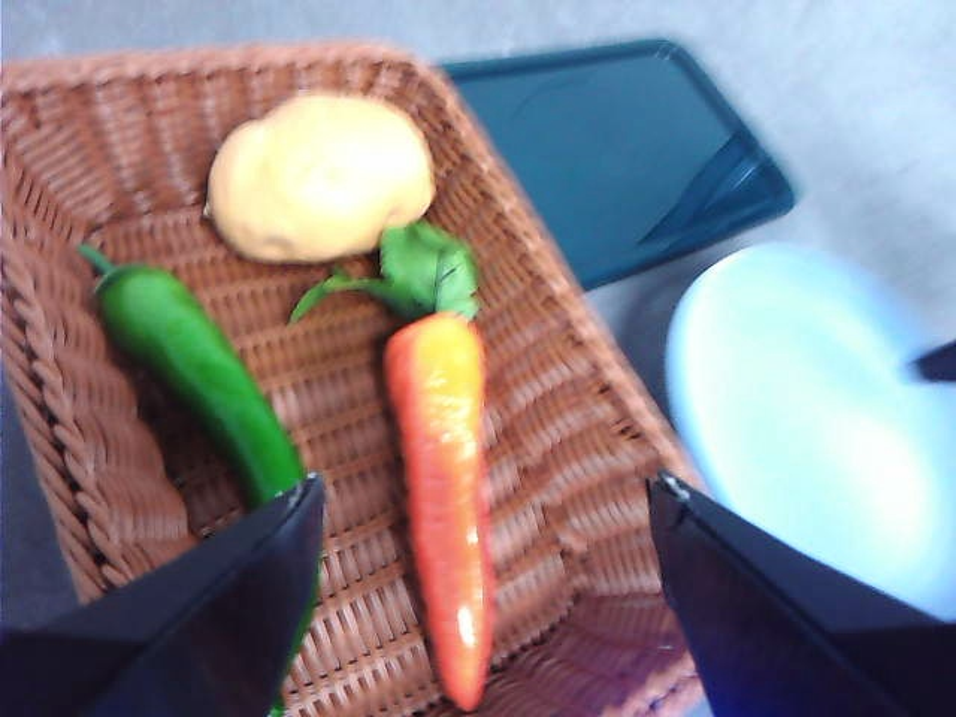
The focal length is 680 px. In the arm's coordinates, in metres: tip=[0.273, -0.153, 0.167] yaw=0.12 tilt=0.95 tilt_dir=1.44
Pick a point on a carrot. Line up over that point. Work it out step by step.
Carrot: at (439, 493)
Where the gripper would land: (356, 652)
Gap right in the picture ≈ 0.020 m
Gap up in the picture ≈ 0.050 m
Picture right, in the arm's axes = (cos(yaw), sin(yaw)) = (cos(0.12), sin(0.12)) = (0.993, 0.120)
Picture up, in the arm's axes = (-sin(yaw), cos(yaw)) = (-0.120, 0.993)
Move = gap right × picture right + gap up × picture up = 0.020 × (0.993, 0.120) + 0.050 × (-0.120, 0.993) = (0.014, 0.052) m
Goal = tip + move = (0.273, -0.153) + (0.014, 0.052) = (0.287, -0.101) m
Distance to move = √(0.014² + 0.052²) = 0.054 m
Lined up before moving (within 0.02 m)? 0.054 ≥ 0.02, so no
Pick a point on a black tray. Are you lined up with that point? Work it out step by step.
Black tray: at (613, 148)
Where the gripper would land: (356, 652)
Gap right in the picture ≈ 0.134 m
Gap up in the picture ≈ 0.304 m
Picture right, in the arm's axes = (cos(yaw), sin(yaw)) = (cos(0.12), sin(0.12)) = (0.993, 0.120)
Picture up, in the arm's axes = (-sin(yaw), cos(yaw)) = (-0.120, 0.993)
Move = gap right × picture right + gap up × picture up = 0.134 × (0.993, 0.120) + 0.304 × (-0.120, 0.993) = (0.097, 0.318) m
Goal = tip + move = (0.273, -0.153) + (0.097, 0.318) = (0.370, 0.165) m
Distance to move = √(0.097² + 0.318²) = 0.332 m
Lined up (within 0.02 m)? 0.332 ≥ 0.02, so no
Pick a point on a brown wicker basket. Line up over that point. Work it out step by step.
Brown wicker basket: at (566, 404)
Where the gripper would land: (356, 652)
Gap right in the picture ≈ 0.072 m
Gap up in the picture ≈ 0.092 m
Picture right, in the arm's axes = (cos(yaw), sin(yaw)) = (cos(0.12), sin(0.12)) = (0.993, 0.120)
Picture up, in the arm's axes = (-sin(yaw), cos(yaw)) = (-0.120, 0.993)
Move = gap right × picture right + gap up × picture up = 0.072 × (0.993, 0.120) + 0.092 × (-0.120, 0.993) = (0.060, 0.100) m
Goal = tip + move = (0.273, -0.153) + (0.060, 0.100) = (0.333, -0.053) m
Distance to move = √(0.060² + 0.100²) = 0.117 m
Lined up before moving (within 0.02 m)? 0.117 ≥ 0.02, so no
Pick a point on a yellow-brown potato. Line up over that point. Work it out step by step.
Yellow-brown potato: at (321, 178)
Where the gripper would land: (356, 652)
Gap right in the picture ≈ -0.040 m
Gap up in the picture ≈ 0.157 m
Picture right, in the arm's axes = (cos(yaw), sin(yaw)) = (cos(0.12), sin(0.12)) = (0.993, 0.120)
Picture up, in the arm's axes = (-sin(yaw), cos(yaw)) = (-0.120, 0.993)
Move = gap right × picture right + gap up × picture up = -0.040 × (0.993, 0.120) + 0.157 × (-0.120, 0.993) = (-0.059, 0.151) m
Goal = tip + move = (0.273, -0.153) + (-0.059, 0.151) = (0.214, -0.002) m
Distance to move = √((-0.059)² + 0.151²) = 0.162 m
Lined up before moving (within 0.02 m)? 0.162 ≥ 0.02, so no
